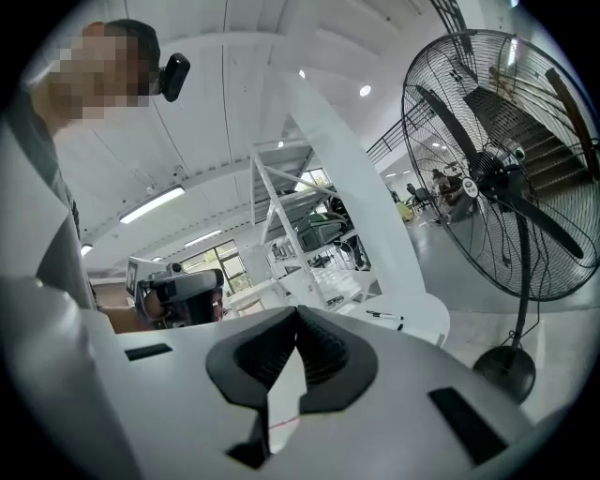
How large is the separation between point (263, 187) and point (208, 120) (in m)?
1.174

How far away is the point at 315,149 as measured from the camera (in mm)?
1006

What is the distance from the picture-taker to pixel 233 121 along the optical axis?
149.9 centimetres

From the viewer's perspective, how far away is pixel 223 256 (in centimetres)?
483.4

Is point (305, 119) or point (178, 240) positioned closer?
point (305, 119)

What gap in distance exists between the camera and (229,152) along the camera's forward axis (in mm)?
1992

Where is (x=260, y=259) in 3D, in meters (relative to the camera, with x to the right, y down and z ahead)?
(-1.512, 0.920, 5.015)

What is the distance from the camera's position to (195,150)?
1.589 m

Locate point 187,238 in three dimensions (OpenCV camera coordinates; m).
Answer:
(-3.440, 0.136, 3.577)

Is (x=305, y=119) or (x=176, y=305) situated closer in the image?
(x=176, y=305)

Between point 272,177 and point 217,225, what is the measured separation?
138.73 inches

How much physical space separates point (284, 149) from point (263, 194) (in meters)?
0.753

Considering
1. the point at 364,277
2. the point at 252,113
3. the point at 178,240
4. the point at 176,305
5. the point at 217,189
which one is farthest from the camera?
the point at 178,240

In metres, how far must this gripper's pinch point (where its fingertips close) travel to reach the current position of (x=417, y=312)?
0.617

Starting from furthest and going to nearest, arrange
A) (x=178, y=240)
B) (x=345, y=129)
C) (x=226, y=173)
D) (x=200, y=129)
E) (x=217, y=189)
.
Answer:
(x=178, y=240)
(x=217, y=189)
(x=226, y=173)
(x=200, y=129)
(x=345, y=129)

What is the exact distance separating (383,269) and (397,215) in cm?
38.3

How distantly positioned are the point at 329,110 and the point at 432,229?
3105 mm

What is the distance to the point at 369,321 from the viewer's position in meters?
0.538

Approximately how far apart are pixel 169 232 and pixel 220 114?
11.413ft

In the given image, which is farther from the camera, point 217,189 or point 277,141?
point 217,189

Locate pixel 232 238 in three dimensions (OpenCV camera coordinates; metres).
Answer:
(-2.589, 0.170, 5.036)

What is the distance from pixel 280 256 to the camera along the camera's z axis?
183.3 cm

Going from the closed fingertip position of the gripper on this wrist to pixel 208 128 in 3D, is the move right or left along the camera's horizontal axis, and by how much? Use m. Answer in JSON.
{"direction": "left", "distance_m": 1.210}

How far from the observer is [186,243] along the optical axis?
3.791m

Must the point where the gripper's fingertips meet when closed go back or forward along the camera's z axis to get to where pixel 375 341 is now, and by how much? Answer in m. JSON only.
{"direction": "back", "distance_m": 0.051}

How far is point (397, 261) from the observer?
2.568 ft

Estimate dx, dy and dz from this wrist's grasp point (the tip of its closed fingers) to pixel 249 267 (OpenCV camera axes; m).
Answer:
(-1.867, 1.166, 4.781)
